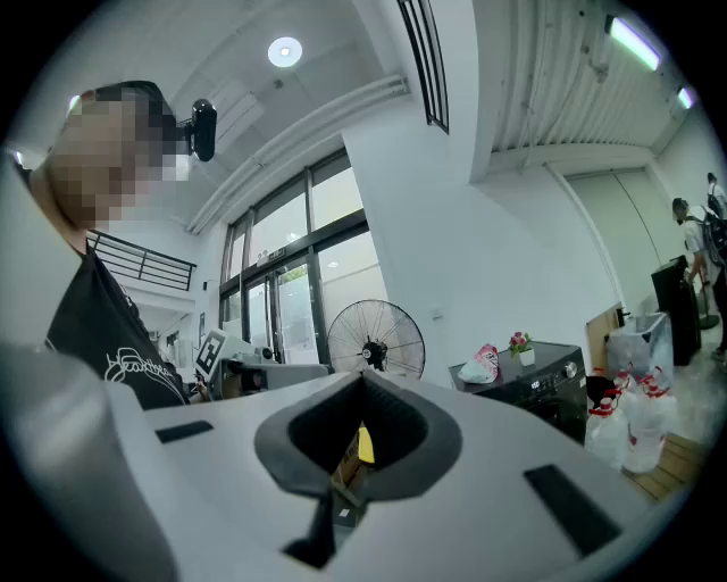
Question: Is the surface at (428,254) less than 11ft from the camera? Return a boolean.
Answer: True

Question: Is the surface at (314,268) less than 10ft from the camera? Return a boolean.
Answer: True

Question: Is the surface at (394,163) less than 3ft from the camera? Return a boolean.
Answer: False

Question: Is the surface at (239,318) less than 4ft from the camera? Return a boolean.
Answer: False

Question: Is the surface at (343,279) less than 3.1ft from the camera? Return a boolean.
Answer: False

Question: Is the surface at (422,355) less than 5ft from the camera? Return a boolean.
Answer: True

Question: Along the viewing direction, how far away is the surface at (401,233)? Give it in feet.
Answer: Roughly 5.4ft

